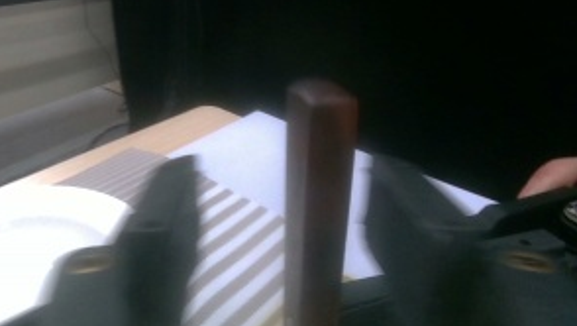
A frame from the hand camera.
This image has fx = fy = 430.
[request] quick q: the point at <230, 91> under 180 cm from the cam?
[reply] yes
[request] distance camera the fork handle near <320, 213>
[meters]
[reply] The fork handle near <320, 213> sits about 0.091 m away.
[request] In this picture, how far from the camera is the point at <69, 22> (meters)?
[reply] The camera is 1.435 m from the point at <69, 22>.
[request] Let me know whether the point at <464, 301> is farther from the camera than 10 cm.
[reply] no
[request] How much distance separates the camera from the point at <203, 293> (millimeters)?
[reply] It's roughly 329 mm from the lens.
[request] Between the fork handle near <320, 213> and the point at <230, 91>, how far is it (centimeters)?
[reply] My estimate is 117.2 cm.
